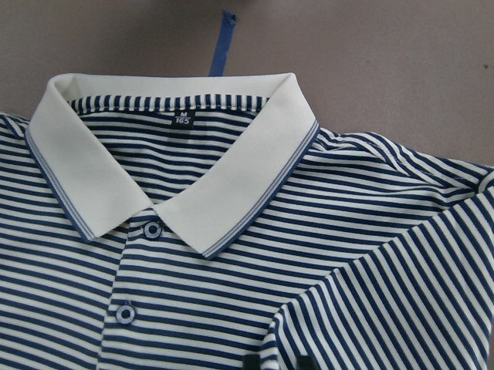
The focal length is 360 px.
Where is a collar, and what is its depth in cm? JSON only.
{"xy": [98, 196], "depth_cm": 22.1}
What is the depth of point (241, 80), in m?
0.239
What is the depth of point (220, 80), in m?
0.240
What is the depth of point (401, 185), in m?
0.220
